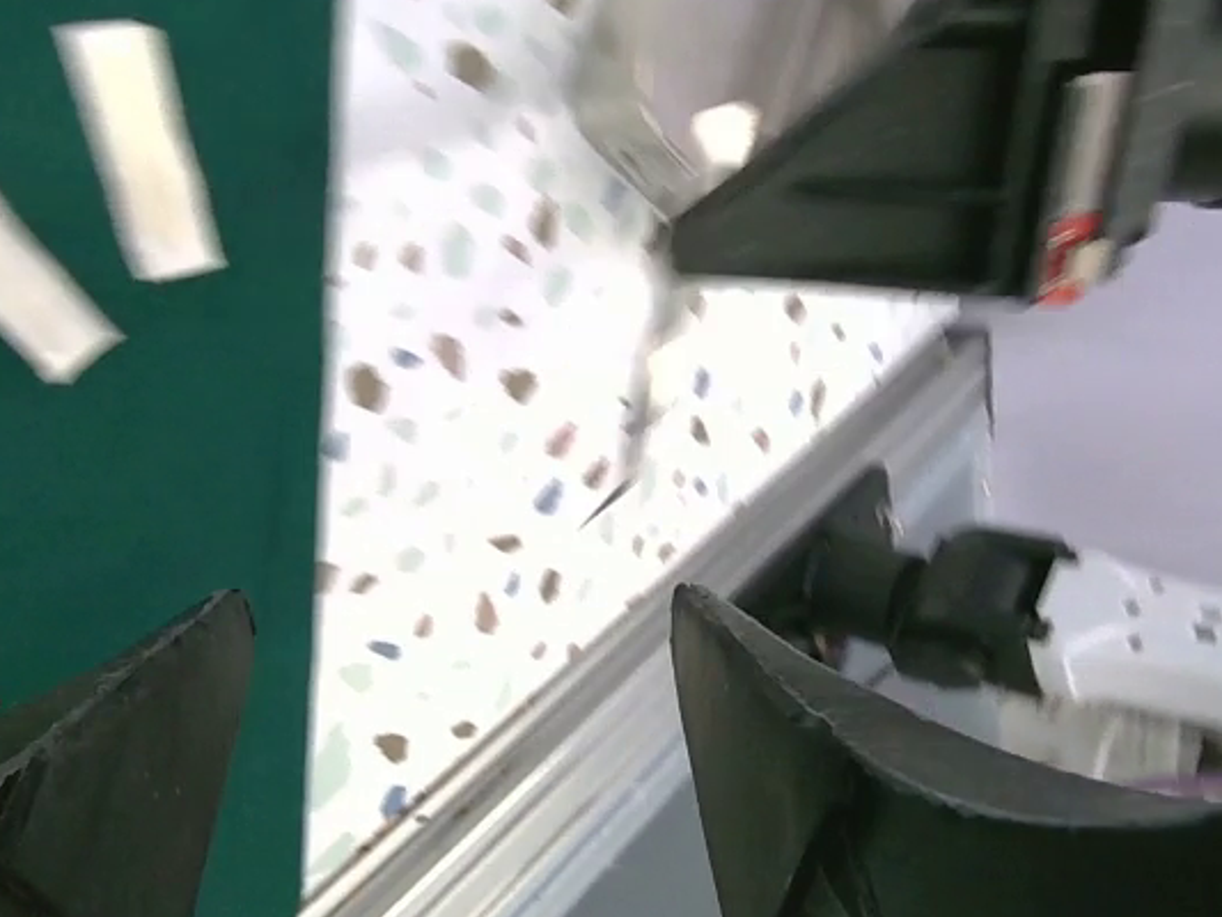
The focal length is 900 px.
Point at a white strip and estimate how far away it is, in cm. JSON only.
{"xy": [118, 63], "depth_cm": 25.1}
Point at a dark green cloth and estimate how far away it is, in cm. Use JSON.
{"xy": [5, 523], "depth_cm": 25.1}
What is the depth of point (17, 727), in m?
0.09
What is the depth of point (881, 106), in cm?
19.7
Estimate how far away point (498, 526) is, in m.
0.39
